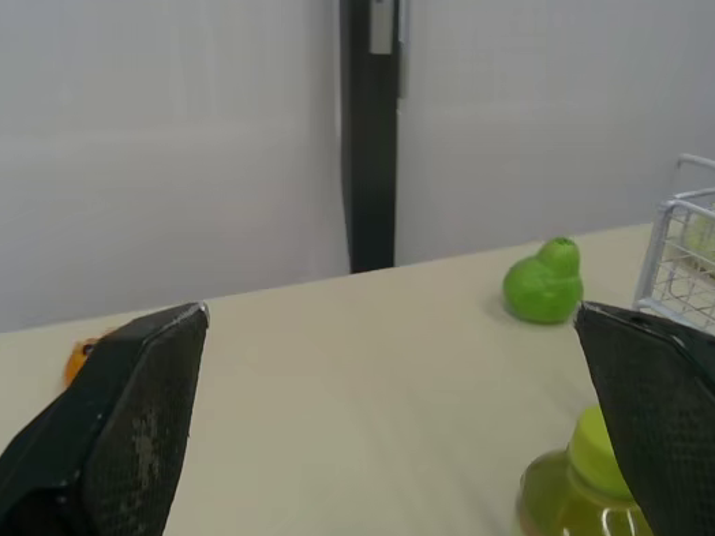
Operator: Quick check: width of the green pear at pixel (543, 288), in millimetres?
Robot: 70 mm
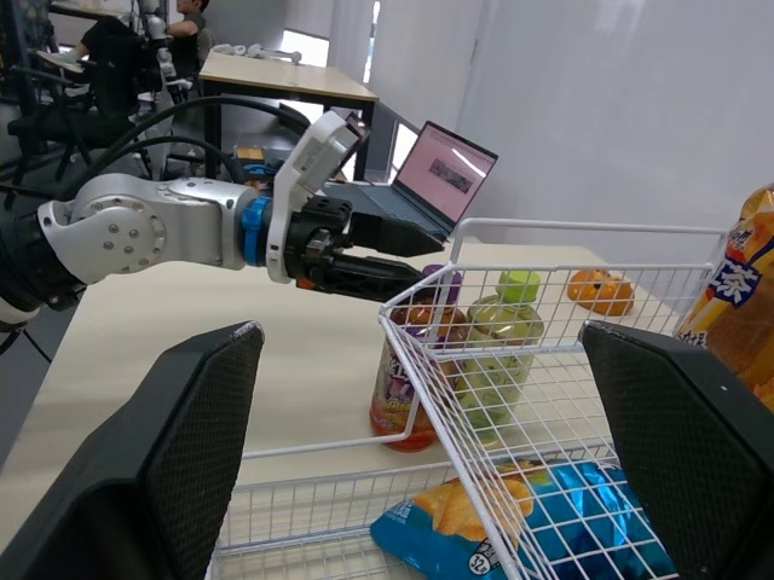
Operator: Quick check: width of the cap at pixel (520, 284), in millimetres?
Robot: 29 mm
